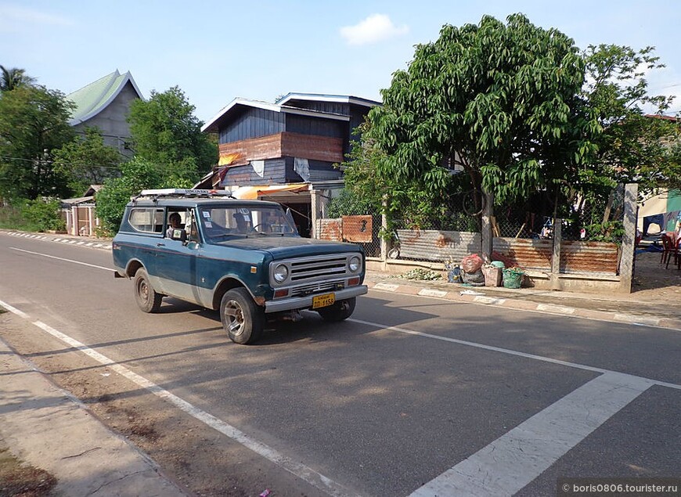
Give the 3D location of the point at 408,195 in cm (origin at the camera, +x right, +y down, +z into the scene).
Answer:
(176, -139, 1257)

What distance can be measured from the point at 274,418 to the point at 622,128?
9975mm

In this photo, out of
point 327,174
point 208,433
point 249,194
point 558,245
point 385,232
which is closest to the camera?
point 208,433

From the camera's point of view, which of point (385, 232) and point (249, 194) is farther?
point (249, 194)

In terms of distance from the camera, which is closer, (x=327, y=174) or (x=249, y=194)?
(x=249, y=194)

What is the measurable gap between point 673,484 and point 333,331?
4438 millimetres

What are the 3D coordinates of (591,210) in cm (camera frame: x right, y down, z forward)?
(553, -83, 1064)

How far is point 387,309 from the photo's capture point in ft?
28.3

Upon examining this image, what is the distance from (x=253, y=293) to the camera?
19.4ft

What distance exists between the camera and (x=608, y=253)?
1017 centimetres

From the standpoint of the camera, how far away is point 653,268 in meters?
13.7

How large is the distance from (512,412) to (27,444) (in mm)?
3795

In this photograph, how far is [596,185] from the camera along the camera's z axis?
1049 centimetres

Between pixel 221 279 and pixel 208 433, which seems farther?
pixel 221 279

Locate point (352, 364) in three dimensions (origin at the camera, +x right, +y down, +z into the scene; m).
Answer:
(0.14, 1.30, 5.41)

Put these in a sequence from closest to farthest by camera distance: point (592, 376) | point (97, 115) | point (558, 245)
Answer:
1. point (592, 376)
2. point (558, 245)
3. point (97, 115)

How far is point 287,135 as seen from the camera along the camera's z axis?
2103 centimetres

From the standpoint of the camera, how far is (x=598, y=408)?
4.18 metres

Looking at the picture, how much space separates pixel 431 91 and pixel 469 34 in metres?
1.43

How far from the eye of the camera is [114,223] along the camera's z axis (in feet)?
87.2

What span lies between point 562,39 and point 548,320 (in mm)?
5952

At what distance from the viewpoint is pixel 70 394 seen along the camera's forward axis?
4527 mm

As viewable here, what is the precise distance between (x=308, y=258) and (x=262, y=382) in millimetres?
1880
